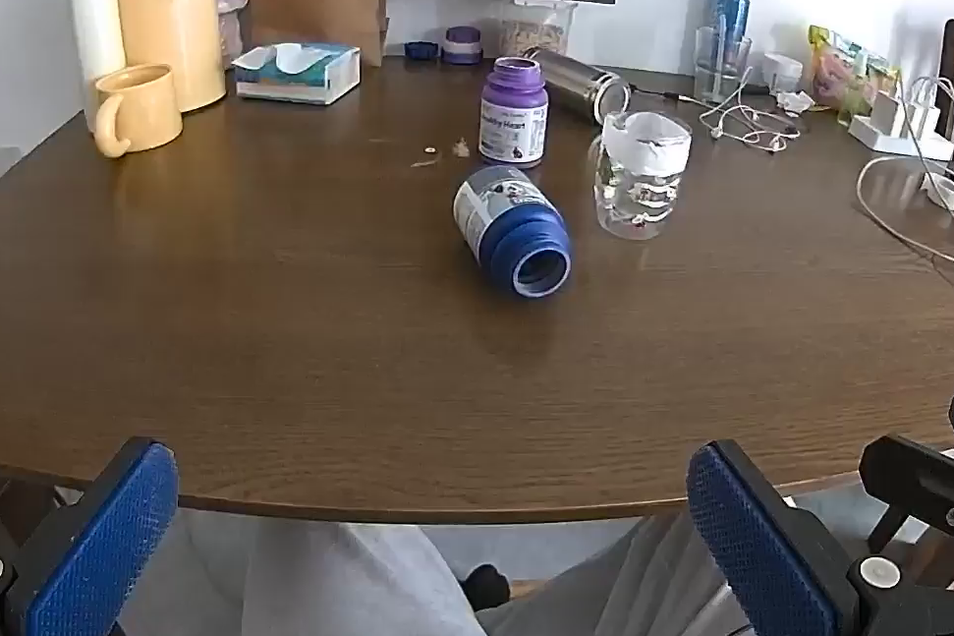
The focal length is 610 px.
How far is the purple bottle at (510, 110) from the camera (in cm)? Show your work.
True size: about 6.3 cm
Edges: (479, 109), (547, 113)
Size in pixels = sqrt((547 - 479)^2 + (113 - 109)^2) = 68 px
Distance from the camera = focal length * true size / size in pixels = 610 * 6.3 / 68 = 56.5 cm
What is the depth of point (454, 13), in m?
0.869
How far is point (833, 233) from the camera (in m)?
0.489
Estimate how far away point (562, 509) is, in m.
0.263
